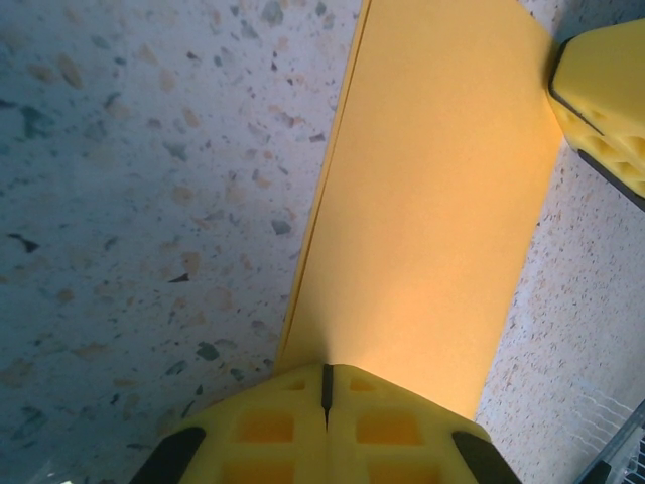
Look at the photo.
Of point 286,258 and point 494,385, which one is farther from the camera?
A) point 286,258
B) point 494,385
B
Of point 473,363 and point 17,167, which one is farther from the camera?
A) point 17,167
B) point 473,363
B
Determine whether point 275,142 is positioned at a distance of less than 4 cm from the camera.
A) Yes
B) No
B
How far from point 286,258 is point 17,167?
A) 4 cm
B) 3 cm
A
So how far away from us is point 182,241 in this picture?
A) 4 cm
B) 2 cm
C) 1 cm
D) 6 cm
D
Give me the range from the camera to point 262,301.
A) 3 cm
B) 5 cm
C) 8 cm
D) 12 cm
C
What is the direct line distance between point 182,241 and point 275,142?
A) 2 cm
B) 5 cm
A
